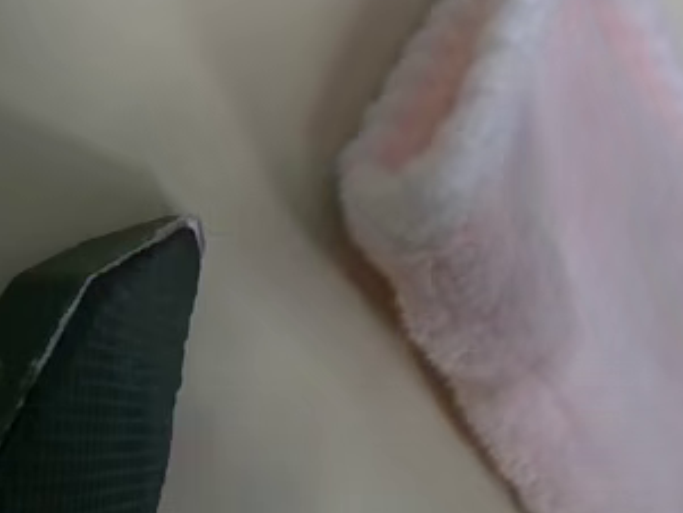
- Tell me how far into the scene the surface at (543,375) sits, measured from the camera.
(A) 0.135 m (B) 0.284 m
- (A) 0.135 m
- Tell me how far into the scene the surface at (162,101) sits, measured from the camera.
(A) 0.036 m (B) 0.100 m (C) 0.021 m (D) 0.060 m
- (B) 0.100 m
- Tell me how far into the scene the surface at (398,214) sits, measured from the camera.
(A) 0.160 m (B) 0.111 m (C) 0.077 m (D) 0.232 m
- (B) 0.111 m
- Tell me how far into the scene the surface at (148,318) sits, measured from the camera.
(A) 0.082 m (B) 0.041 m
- (A) 0.082 m
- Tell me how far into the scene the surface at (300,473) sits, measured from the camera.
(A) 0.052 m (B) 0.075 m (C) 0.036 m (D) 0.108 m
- (D) 0.108 m
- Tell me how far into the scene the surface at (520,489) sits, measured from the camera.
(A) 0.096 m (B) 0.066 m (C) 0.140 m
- (C) 0.140 m
